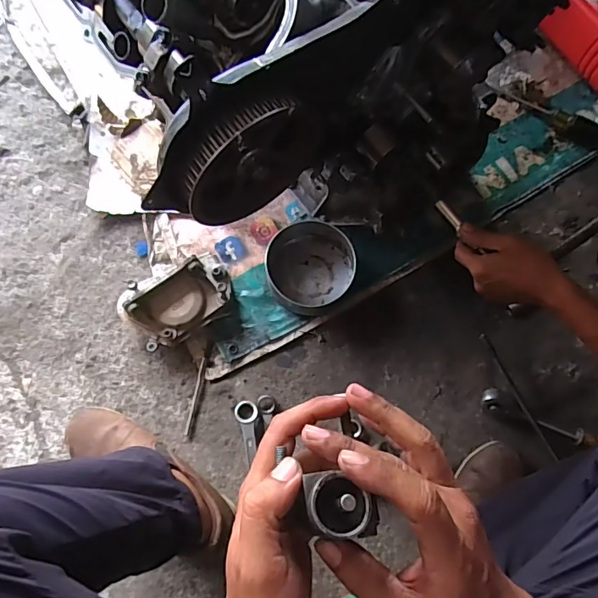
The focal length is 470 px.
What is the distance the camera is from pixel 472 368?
756 mm

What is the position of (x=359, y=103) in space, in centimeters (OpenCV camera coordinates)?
(6.3, -20.4, 49.3)

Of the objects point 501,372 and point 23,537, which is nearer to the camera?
point 23,537

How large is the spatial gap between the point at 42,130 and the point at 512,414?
0.933m

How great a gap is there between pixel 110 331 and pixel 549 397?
0.712 meters

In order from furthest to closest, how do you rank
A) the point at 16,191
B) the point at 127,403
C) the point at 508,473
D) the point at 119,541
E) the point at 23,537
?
the point at 16,191 > the point at 127,403 > the point at 508,473 > the point at 119,541 > the point at 23,537

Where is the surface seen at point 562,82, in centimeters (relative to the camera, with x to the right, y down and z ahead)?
(48.4, -39.8, 86.9)

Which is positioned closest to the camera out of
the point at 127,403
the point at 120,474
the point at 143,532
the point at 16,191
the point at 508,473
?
the point at 143,532

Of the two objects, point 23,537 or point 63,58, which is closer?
point 23,537

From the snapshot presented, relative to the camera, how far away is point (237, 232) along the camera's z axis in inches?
32.32

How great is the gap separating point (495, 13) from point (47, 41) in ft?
2.639

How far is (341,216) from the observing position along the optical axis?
2.474 feet

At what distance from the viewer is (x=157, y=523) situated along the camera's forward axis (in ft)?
1.644

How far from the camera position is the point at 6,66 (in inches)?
34.76

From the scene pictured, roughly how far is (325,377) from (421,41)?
0.485 metres

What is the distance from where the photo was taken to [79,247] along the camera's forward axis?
0.800 m

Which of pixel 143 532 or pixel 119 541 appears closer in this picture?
pixel 119 541

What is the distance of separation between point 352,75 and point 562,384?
59.1cm

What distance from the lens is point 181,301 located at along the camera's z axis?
0.731m

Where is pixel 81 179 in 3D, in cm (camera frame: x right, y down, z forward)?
(-38.3, -21.1, 83.2)

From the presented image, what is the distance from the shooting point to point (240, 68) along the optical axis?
1.028ft

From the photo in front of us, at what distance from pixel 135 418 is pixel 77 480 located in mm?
259

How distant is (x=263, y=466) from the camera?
0.280 metres
